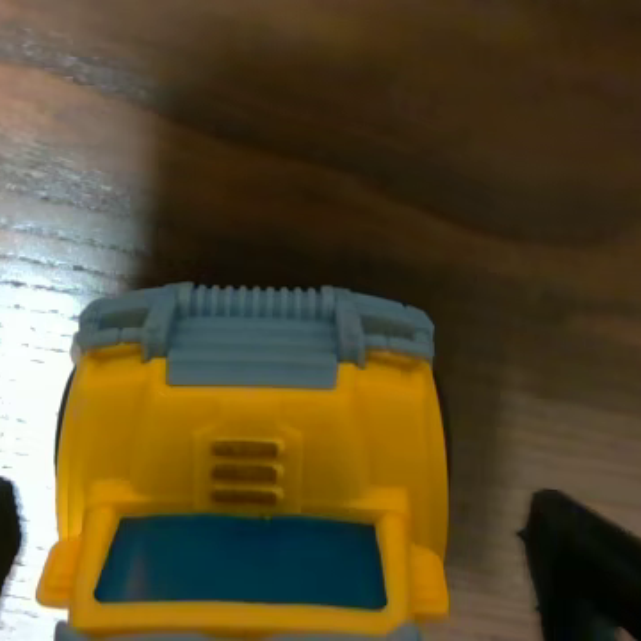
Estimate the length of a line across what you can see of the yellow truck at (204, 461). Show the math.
Physical size ≈ 5.5 cm
Edge pixels: (56, 461), (446, 461)
Size in the image = 446 − 56 = 390 px
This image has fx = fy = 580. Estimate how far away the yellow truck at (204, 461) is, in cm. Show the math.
Distance = focal length × physical size / size in the image = 580 × 5.5 / 390 = 8.2 cm
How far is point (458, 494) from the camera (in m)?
0.127
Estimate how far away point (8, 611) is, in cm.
14.0
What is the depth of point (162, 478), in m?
0.075
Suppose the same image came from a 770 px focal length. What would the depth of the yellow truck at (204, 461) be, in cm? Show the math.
Distance = focal length × physical size / size in the image = 770 × 5.5 / 390 = 10.9 cm
